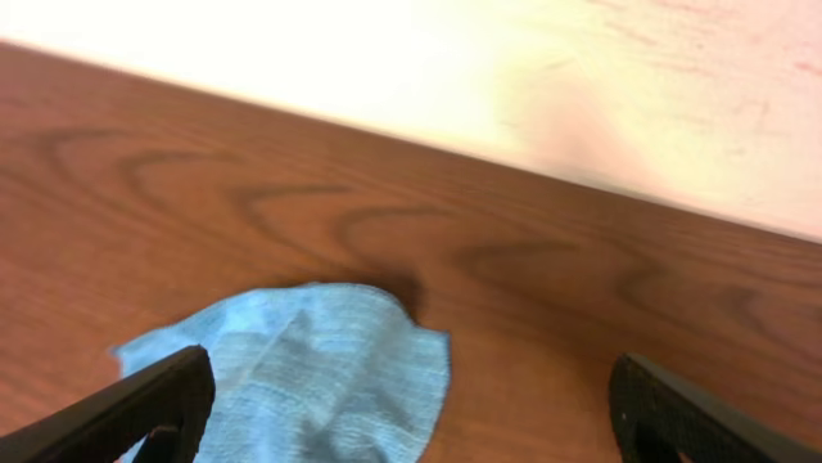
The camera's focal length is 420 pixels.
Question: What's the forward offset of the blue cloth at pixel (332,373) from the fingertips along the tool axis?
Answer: 146 mm

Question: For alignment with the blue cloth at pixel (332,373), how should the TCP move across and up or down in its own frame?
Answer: 53 mm to the left, 137 mm down

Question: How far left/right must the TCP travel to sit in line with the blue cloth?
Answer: 53 mm to the left

